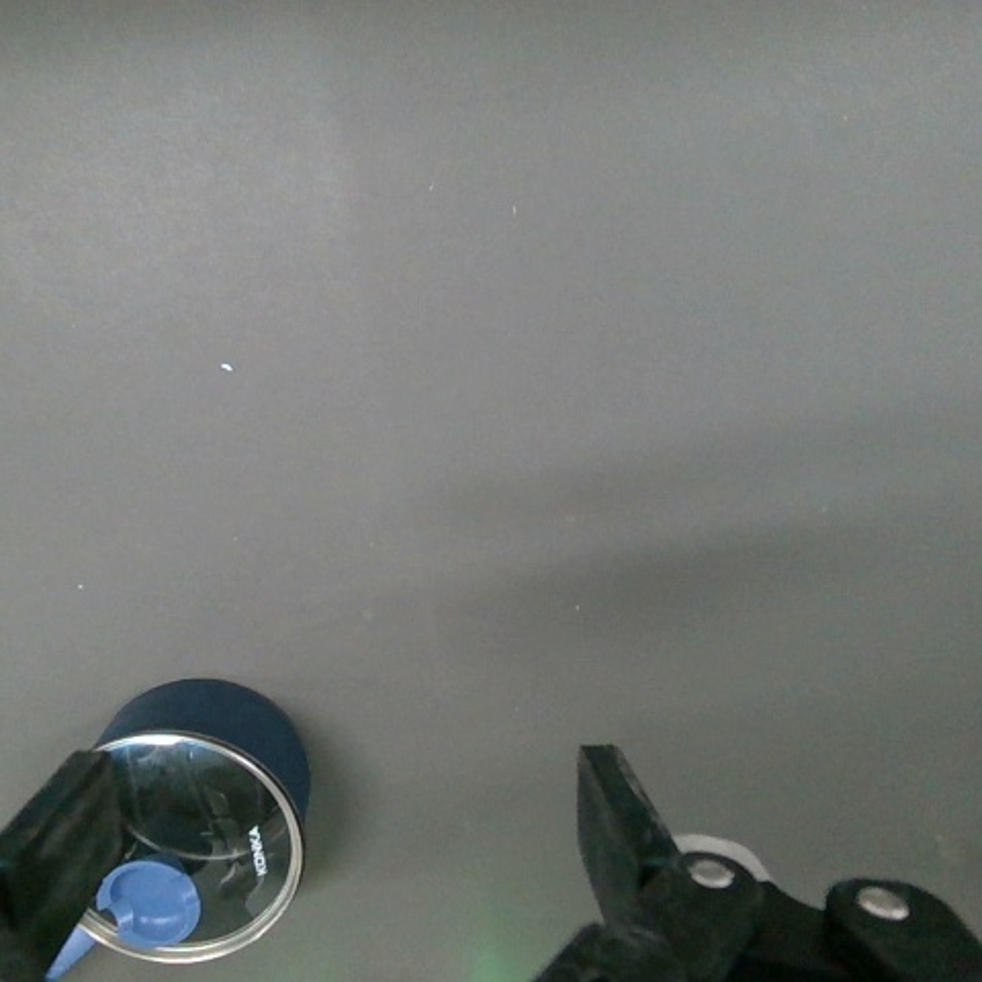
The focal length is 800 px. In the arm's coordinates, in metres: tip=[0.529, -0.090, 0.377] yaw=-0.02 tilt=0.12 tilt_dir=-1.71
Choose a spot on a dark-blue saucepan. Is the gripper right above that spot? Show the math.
Dark-blue saucepan: at (205, 819)
Spot straight below the gripper: (391, 475)
Gap right in the image: about -0.125 m
Gap up in the image: about -0.213 m
Image right, in the arm's axes = (cos(yaw), sin(yaw)) = (cos(-0.02), sin(-0.02)) = (1.000, -0.020)
Image up, in the arm's axes = (-sin(yaw), cos(yaw)) = (0.020, 1.000)
Move = gap right * image right + gap up * image up = -0.125 * (1.000, -0.020) + (-0.213) * (0.020, 1.000) = (-0.129, -0.210) m
Goal = tip + move = (0.529, -0.090) + (-0.129, -0.210) = (0.400, -0.300) m
Length of the move = sqrt((-0.129)^2 + (-0.210)^2) = 0.246 m
Lined up (within 0.02 m)? 0.246 >= 0.02, so no
